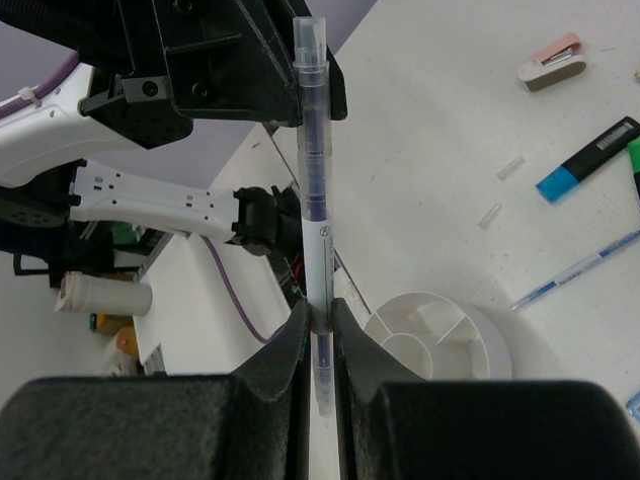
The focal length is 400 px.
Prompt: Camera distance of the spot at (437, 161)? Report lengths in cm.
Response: About 53.4 cm

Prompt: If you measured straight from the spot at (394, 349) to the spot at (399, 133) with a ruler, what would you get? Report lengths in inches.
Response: About 13.1 in

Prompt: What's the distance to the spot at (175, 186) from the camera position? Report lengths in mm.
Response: About 514 mm

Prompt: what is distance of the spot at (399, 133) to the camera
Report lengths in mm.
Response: About 588 mm

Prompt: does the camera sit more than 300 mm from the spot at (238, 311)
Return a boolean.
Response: True

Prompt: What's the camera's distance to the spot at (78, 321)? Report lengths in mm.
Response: About 2545 mm

